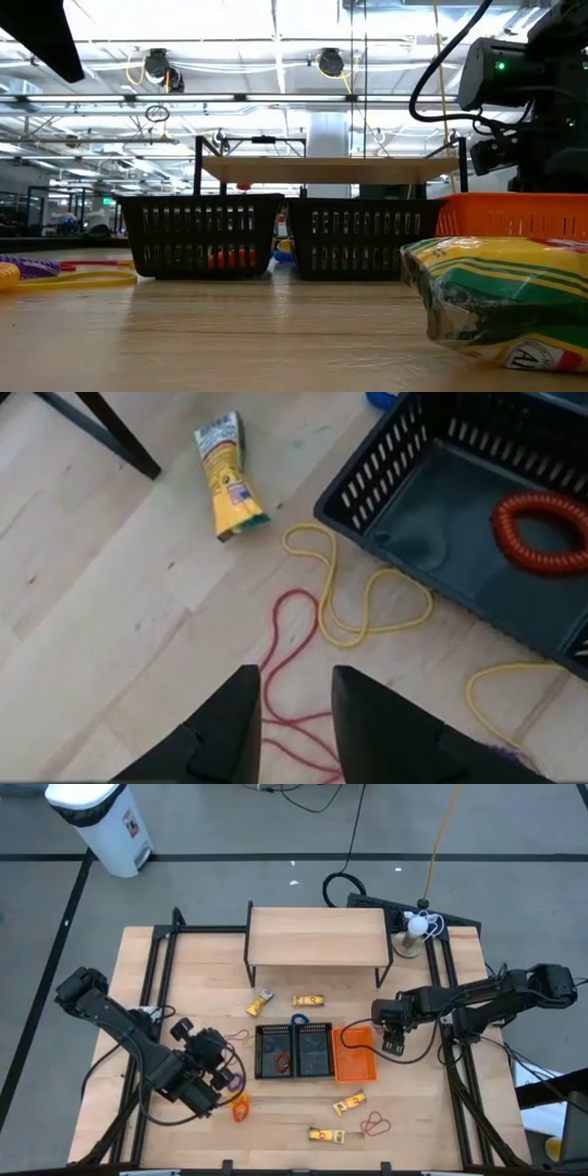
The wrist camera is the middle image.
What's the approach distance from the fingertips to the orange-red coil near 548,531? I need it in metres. about 0.156 m
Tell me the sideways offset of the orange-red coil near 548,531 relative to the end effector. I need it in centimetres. 15.3 cm to the right
